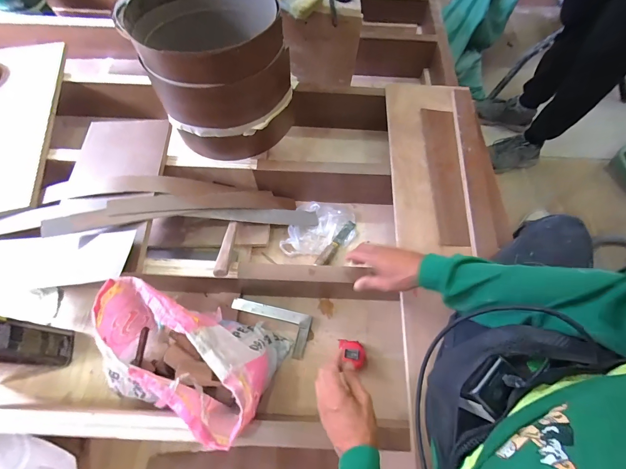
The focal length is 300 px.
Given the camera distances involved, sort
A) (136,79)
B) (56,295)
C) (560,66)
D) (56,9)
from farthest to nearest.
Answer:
(56,9) → (560,66) → (136,79) → (56,295)

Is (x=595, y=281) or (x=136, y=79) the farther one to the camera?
(x=136, y=79)

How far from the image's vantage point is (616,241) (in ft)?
3.309

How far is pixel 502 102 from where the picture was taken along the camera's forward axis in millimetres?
1176

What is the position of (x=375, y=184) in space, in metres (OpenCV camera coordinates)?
(0.171, -0.138, 0.808)

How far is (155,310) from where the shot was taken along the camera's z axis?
54.8 cm

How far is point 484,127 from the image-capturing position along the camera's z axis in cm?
121.0

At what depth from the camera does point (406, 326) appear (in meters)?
0.587

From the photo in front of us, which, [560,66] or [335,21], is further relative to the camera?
[560,66]

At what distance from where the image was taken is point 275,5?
2.195 ft

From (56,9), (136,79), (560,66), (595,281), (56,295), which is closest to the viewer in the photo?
(595,281)

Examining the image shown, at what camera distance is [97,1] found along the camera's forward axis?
1.087 metres

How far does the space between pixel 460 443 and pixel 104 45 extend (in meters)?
1.427

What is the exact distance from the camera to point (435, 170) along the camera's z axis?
2.447 ft

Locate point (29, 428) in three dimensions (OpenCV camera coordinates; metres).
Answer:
(-0.490, 0.334, 0.545)

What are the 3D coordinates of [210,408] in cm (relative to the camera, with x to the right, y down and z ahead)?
(-19.1, 32.5, 57.6)

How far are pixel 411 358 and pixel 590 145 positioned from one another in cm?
149.7

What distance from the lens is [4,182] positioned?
41.95 inches

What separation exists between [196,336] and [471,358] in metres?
0.420

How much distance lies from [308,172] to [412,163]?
0.872 ft

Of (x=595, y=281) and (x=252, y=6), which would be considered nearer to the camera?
(x=595, y=281)

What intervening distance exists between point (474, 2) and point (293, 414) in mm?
1672

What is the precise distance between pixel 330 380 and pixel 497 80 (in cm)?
139.7
